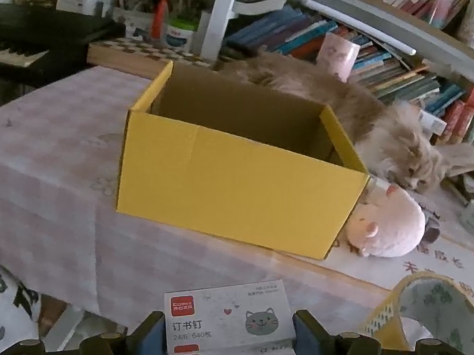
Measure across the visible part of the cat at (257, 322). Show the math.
Physical size ≈ 1.2 cm
Edges: (245, 324), (277, 319)
Size in the image = √((277 − 245)² + (324 − 319)²) = 32 px
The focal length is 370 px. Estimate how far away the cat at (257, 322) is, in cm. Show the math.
Depth = focal length × physical size / size in the image = 370 × 1.2 / 32 = 13.9 cm
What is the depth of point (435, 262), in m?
0.493
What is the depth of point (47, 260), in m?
0.460
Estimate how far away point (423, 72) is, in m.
0.839
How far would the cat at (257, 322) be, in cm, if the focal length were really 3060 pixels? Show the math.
Depth = focal length × physical size / size in the image = 3060 × 1.2 / 32 = 114.8 cm
